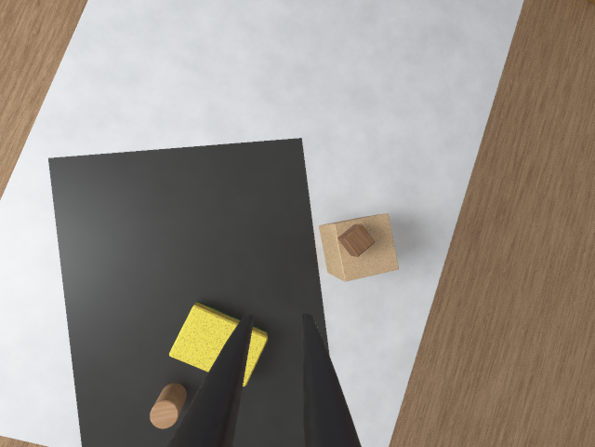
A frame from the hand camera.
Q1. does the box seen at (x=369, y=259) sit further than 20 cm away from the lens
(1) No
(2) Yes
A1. (2) Yes

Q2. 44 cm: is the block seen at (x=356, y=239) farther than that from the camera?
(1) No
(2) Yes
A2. (1) No

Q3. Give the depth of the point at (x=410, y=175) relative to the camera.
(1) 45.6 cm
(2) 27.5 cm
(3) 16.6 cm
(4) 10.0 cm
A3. (1) 45.6 cm

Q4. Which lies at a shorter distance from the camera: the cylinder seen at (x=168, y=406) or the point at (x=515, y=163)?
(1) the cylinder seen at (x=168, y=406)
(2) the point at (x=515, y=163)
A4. (1) the cylinder seen at (x=168, y=406)

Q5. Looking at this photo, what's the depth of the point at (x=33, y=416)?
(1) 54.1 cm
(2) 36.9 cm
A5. (2) 36.9 cm

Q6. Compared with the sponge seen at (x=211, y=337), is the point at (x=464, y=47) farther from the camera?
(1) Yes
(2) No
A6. (1) Yes

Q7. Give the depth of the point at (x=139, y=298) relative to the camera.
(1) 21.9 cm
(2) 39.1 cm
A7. (2) 39.1 cm

